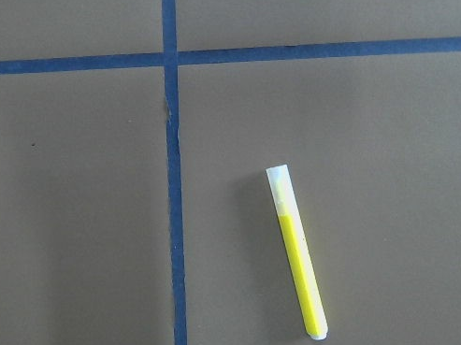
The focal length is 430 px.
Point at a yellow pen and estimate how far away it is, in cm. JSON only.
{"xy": [296, 253], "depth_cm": 32.0}
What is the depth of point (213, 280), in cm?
33.3
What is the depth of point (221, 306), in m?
0.33
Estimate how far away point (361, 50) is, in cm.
31.5
